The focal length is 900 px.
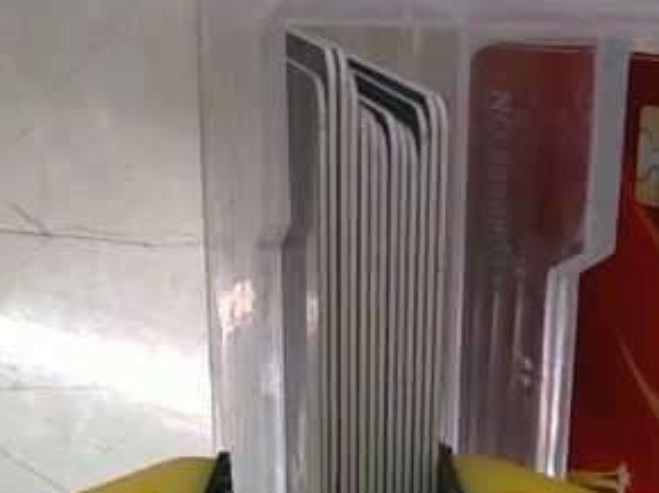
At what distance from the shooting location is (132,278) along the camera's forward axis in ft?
0.486

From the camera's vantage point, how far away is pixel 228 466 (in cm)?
9.6

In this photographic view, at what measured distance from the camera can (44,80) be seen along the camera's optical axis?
139mm

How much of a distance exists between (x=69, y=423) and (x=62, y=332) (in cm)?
1.7

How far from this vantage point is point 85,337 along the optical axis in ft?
0.501

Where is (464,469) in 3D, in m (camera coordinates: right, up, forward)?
(0.013, -0.021, 0.085)

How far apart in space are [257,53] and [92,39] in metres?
0.027

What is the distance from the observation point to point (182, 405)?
0.507 feet

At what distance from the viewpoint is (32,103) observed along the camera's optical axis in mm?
141

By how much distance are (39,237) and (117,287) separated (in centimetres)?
1.5

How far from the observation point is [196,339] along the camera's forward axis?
0.494 feet

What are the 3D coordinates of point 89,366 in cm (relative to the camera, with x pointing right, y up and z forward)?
(-4.1, -2.0, 15.4)

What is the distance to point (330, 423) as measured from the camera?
3.84 inches

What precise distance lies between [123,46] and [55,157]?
2.2cm

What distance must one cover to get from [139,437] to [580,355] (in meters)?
0.079

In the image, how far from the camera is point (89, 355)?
0.154m

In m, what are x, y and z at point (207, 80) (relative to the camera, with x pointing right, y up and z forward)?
(-0.019, 0.026, 0.136)
